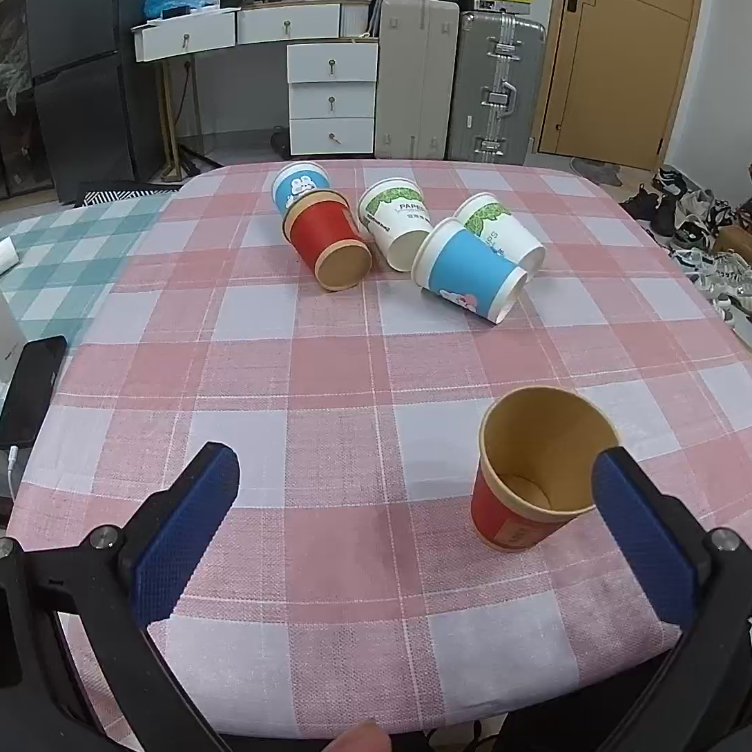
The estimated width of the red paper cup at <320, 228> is 5.7 centimeters.
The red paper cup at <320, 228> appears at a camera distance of 37.5 centimeters.
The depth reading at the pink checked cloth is 19.9 centimeters.
